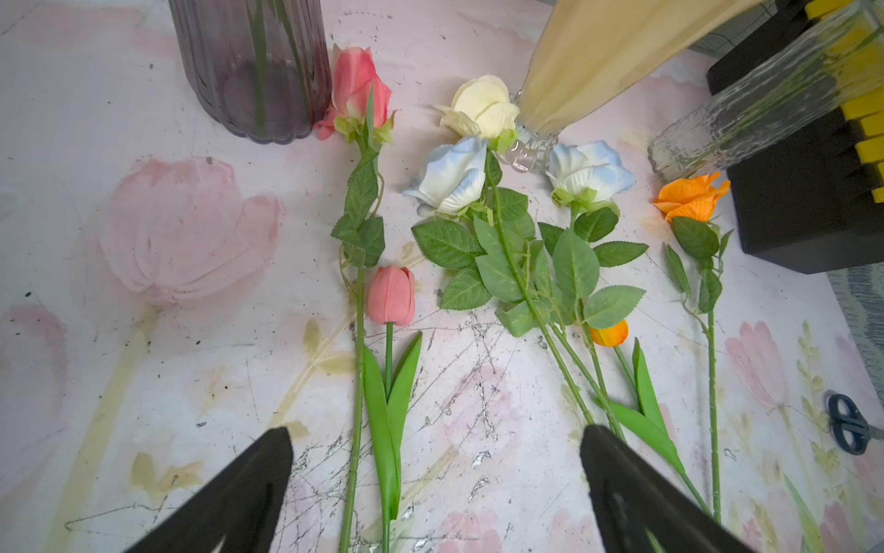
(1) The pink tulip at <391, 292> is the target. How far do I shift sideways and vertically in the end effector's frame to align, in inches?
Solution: Aligning the claw with the pink tulip at <391, 292> in the gripper's frame takes 1.3in left and 1.2in down.
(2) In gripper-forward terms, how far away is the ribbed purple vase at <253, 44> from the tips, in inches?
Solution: The ribbed purple vase at <253, 44> is 6.4in ahead.
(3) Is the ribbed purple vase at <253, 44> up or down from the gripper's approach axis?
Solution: For pointing at the ribbed purple vase at <253, 44>, the required vertical shift in the gripper's frame is up.
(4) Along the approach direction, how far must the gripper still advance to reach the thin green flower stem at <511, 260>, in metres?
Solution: It's 0.191m.
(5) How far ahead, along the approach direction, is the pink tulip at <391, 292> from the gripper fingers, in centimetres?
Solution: 13.4cm ahead.
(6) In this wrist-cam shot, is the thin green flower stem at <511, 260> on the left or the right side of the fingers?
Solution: The thin green flower stem at <511, 260>? right.
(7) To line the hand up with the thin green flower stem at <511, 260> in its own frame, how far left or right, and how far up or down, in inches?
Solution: It's 2.7in right and 1.2in down in the gripper's frame.
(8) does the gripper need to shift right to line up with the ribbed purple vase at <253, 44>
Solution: nope
